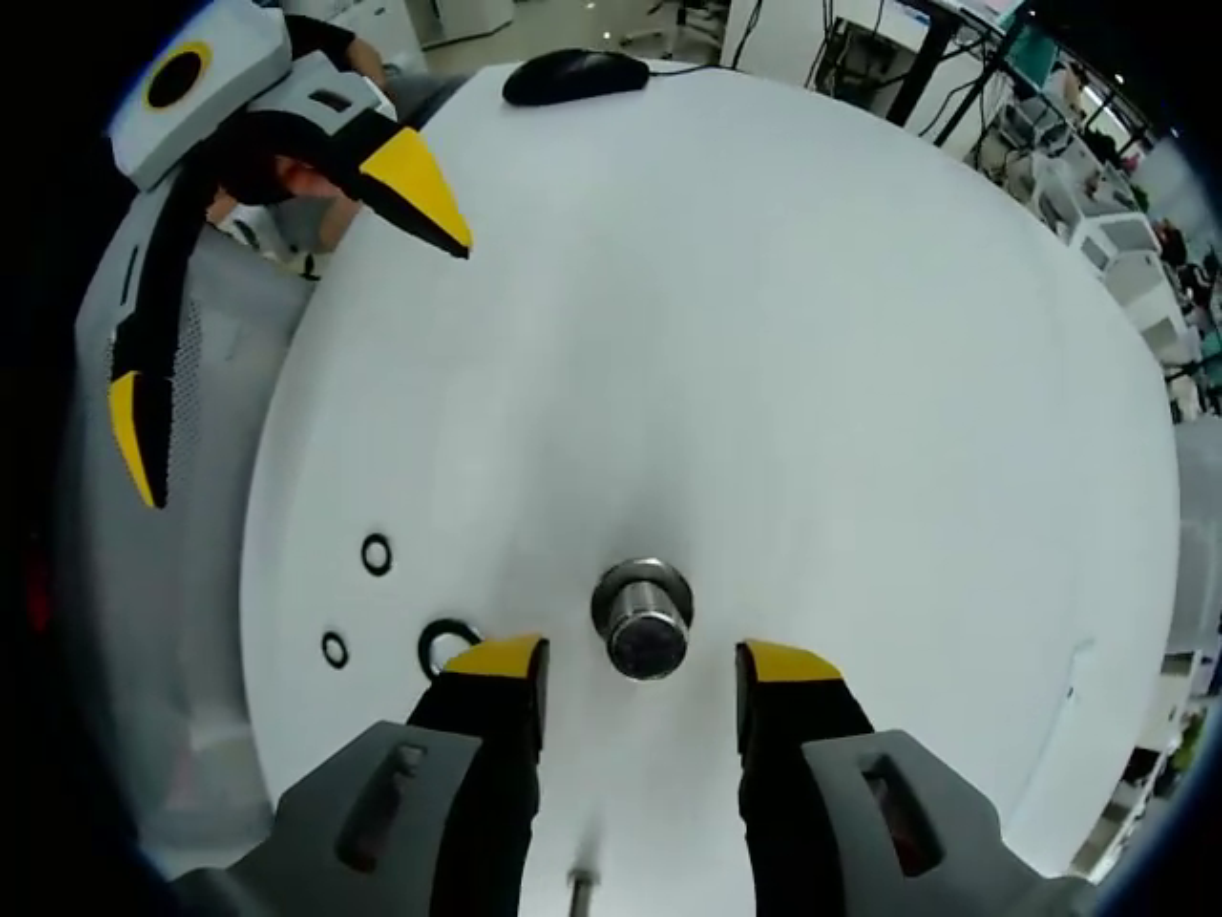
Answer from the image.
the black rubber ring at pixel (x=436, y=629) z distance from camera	149 millimeters
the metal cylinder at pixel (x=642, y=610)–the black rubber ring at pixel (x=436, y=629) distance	109 millimeters
